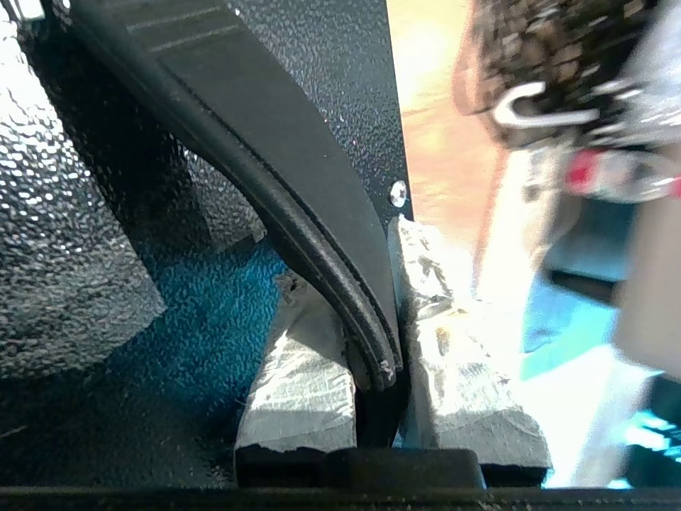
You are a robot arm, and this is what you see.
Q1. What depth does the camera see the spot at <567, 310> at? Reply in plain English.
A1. Looks like 37.7in.

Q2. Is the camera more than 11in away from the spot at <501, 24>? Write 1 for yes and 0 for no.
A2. 1

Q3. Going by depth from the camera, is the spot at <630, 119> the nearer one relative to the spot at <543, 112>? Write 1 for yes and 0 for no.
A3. 1

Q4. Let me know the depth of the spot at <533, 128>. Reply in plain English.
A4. 25.5in, roughly.

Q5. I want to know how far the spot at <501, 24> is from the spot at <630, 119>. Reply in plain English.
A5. It's about 7.8in.

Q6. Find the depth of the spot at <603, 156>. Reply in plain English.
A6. Close to 24.7in.

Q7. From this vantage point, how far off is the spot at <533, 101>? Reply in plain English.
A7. It's roughly 24.8in from the lens.

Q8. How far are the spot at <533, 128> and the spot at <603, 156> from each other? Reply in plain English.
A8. Roughly 3.9in.

